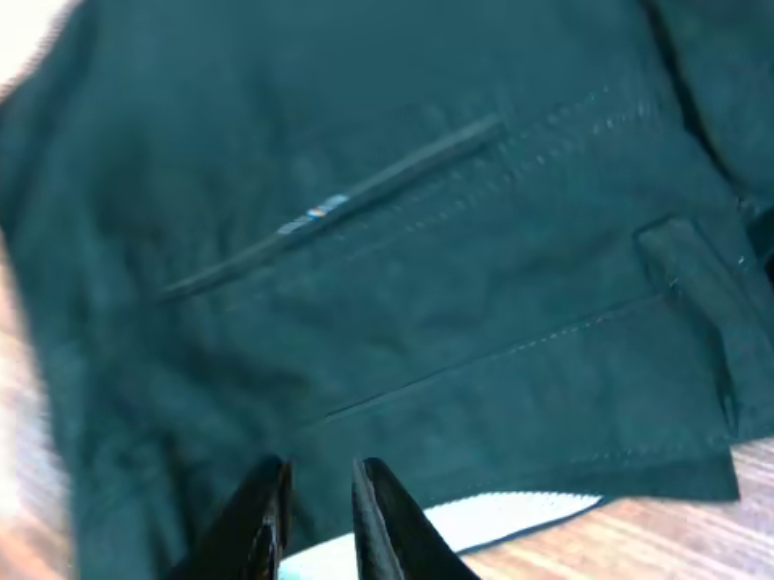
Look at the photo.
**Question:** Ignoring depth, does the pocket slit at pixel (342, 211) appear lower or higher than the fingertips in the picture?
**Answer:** higher

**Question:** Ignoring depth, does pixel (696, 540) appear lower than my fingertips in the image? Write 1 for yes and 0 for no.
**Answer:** 1

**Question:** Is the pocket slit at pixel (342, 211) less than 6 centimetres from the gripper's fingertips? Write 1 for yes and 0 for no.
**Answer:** 0

